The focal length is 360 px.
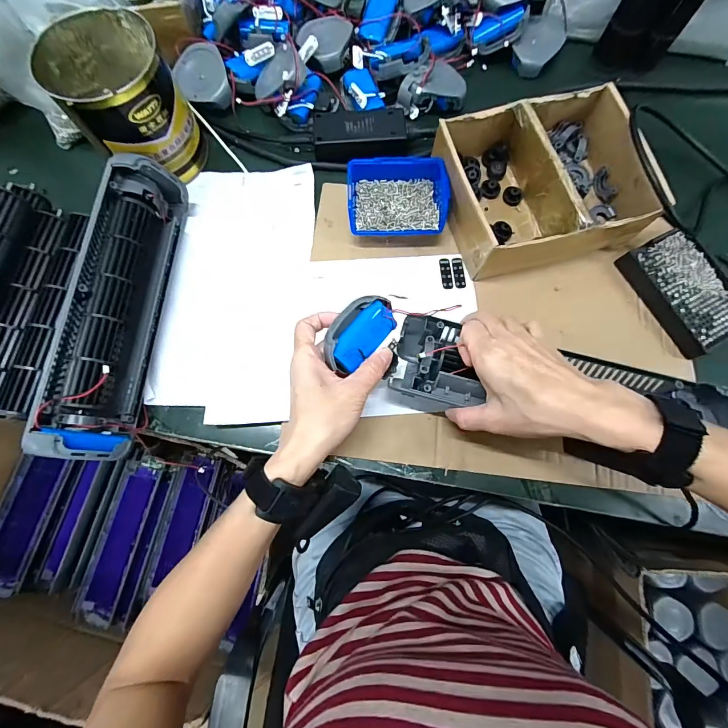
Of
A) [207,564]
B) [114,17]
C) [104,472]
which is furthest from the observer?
[104,472]

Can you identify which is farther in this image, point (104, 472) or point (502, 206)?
point (104, 472)

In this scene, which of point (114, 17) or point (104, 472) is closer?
point (114, 17)

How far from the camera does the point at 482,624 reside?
0.31 metres

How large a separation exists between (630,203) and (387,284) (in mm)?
289

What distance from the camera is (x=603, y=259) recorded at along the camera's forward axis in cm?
42.6

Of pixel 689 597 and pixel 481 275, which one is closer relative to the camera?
pixel 481 275

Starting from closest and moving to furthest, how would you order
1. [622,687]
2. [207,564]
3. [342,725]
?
[342,725] → [207,564] → [622,687]

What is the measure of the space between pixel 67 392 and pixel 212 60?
0.43 meters

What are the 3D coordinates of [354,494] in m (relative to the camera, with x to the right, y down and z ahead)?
(-0.008, 0.116, 0.323)

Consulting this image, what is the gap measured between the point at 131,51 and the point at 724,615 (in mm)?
1254

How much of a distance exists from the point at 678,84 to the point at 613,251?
32.7 centimetres

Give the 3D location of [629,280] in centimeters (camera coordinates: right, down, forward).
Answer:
(30.4, -9.6, 41.6)

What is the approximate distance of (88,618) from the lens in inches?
24.45

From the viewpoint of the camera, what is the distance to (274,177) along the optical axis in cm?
44.9

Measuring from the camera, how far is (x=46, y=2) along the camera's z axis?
1.337 feet

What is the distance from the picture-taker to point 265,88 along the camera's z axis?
46.4 cm

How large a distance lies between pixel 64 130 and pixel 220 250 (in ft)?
0.86

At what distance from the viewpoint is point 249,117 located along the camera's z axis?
1.555 feet

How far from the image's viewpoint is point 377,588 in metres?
0.38

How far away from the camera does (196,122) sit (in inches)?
17.38

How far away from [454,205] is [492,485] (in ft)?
1.00

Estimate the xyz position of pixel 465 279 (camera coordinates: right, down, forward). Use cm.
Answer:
(11.7, -9.7, 41.7)
